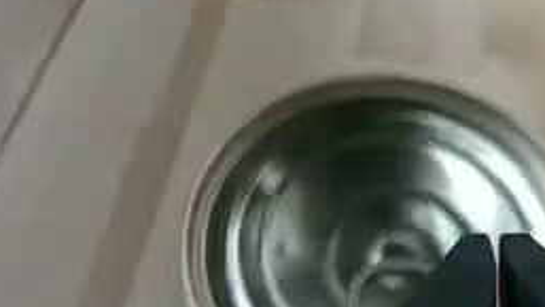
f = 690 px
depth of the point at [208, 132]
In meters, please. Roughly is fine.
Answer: 0.21 meters
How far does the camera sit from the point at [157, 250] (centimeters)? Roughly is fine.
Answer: 18 centimeters
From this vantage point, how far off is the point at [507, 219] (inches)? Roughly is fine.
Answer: 5 inches
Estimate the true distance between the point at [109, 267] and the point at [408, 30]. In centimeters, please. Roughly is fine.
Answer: 12 centimeters
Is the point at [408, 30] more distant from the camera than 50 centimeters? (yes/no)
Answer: No
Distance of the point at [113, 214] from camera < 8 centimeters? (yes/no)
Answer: No
